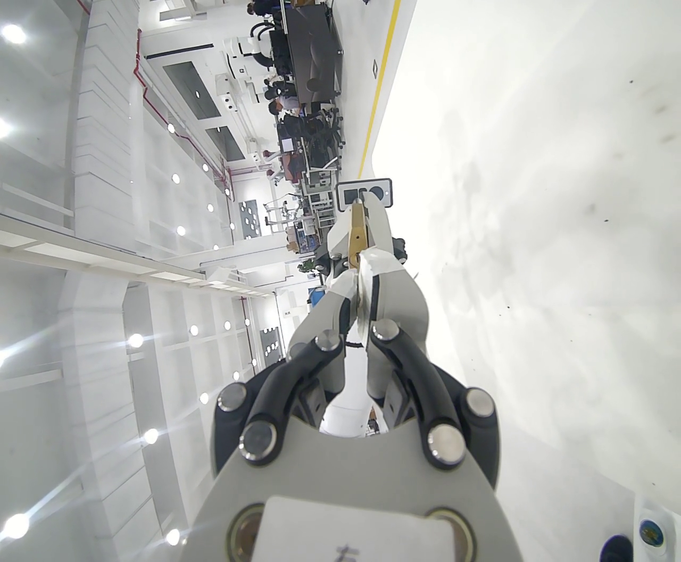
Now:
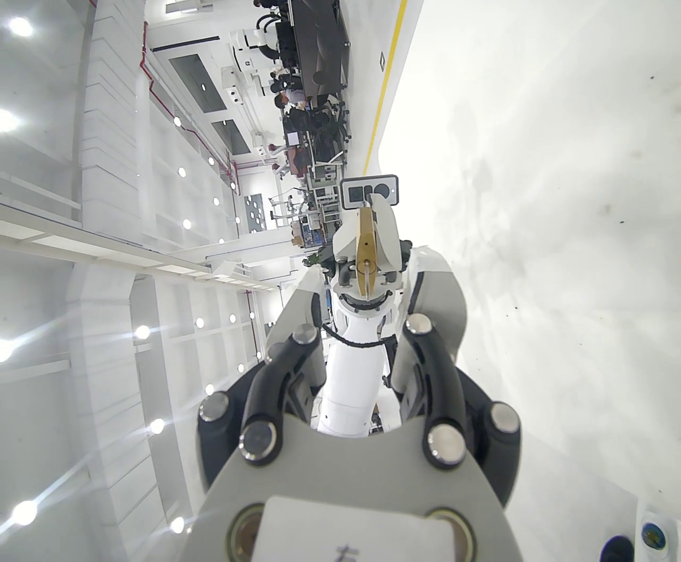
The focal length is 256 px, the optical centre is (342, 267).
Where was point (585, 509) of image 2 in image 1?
[582, 506]
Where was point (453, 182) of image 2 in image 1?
[444, 185]
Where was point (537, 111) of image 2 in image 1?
[523, 114]
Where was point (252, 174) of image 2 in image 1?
[247, 180]
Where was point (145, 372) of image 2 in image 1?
[139, 381]
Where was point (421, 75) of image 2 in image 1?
[412, 81]
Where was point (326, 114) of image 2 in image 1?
[320, 120]
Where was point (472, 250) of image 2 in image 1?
[464, 251]
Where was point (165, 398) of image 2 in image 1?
[159, 407]
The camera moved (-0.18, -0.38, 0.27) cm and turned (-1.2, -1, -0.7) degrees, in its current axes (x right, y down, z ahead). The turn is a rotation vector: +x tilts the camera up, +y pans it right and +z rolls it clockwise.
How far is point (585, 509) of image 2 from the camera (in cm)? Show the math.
In image 1: (582, 506)
Lens distortion: too large to triangulate
Depth ≈ 23.1 cm
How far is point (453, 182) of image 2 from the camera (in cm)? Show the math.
In image 1: (444, 185)
Lens distortion: small
Corrected for the turn = (444, 185) rotated by (1.2, 1, 0.7) degrees = (451, 180)
Shift in x = 451 - 453 = -2 px, too small to triangulate
Depth ≈ 36.7 cm
